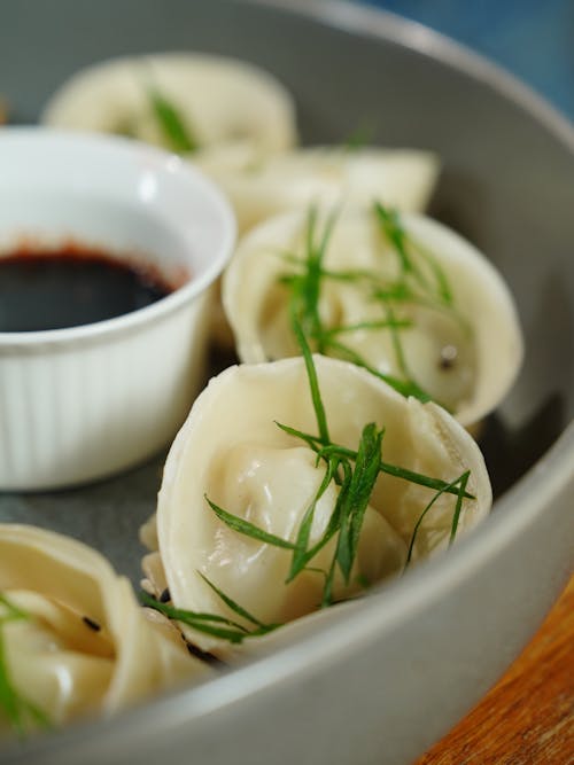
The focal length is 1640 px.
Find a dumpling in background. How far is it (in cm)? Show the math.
Location: (379, 303)
Edge pixels: (232, 259), (521, 346)
Size in pixels = √((521 - 232)² + (346 - 259)²) = 302 px
True size ≈ 5.4 cm
Depth = focal length × true size / size in pixels = 1640 × 5.4 / 302 = 29.3 cm
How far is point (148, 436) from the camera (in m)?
0.287
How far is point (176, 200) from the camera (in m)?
0.307
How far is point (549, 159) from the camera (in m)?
0.312
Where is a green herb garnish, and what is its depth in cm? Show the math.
Location: (350, 493)
Edge pixels: (320, 603), (366, 424)
Size in pixels = √((366 - 320)² + (603 - 424)²) = 185 px
True size ≈ 2.7 cm
Depth = focal length × true size / size in pixels = 1640 × 2.7 / 185 = 23.9 cm
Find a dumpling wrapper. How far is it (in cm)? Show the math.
Location: (288, 484)
Edge pixels: (150, 536), (467, 436)
Size in pixels = √((467 - 150)² + (536 - 436)²) = 332 px
True size ≈ 4.9 cm
Depth = focal length × true size / size in pixels = 1640 × 4.9 / 332 = 24.2 cm
